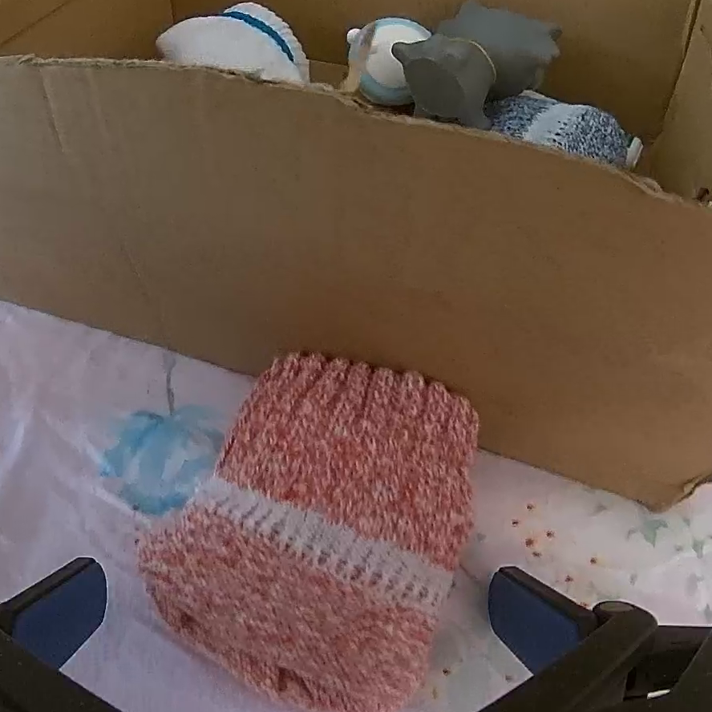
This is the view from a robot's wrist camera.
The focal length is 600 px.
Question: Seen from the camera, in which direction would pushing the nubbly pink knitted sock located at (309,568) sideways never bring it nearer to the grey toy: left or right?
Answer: left

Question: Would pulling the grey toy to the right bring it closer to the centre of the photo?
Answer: no

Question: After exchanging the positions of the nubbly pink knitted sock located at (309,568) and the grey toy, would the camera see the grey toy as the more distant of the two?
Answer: no

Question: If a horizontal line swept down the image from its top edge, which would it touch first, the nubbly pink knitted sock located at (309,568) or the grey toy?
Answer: the grey toy

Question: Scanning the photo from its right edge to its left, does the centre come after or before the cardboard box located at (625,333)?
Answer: after

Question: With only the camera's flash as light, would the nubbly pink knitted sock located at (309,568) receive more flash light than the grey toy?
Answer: yes

